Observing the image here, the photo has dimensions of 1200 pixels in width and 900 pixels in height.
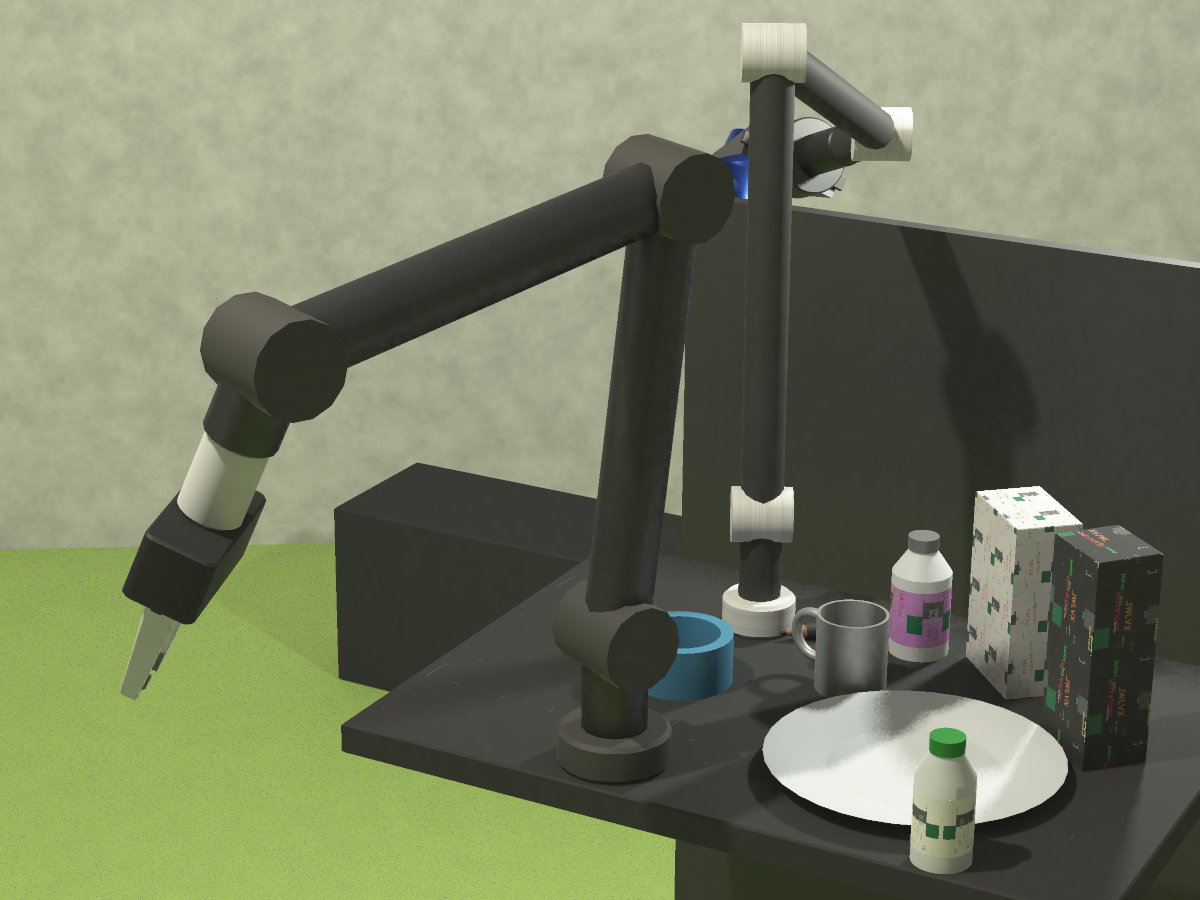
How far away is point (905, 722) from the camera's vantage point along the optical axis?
2456 millimetres

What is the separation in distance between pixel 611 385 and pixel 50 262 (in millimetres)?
2902

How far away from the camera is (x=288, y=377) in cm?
193.2

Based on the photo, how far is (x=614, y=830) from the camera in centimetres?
410.6

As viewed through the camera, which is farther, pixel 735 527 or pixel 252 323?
pixel 735 527

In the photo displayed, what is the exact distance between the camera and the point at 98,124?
4.899 metres

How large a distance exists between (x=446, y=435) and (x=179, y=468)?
0.515m

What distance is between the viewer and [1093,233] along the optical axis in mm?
5097

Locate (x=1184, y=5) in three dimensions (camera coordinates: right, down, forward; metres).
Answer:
(1.081, -0.822, 4.959)

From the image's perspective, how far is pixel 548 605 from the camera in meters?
2.722

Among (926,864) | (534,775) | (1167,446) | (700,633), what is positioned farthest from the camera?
(1167,446)

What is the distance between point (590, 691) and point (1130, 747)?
48.6 cm

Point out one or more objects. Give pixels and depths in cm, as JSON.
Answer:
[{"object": "box", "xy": [1013, 586], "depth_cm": 247.9}]

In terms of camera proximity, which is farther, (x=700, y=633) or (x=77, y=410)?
(x=77, y=410)

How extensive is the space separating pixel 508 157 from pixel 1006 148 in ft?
3.065

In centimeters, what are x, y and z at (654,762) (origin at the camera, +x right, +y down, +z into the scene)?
(4.8, 27.4, 235.3)

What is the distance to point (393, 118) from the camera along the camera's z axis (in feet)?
16.180

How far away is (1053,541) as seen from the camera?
247.3 centimetres
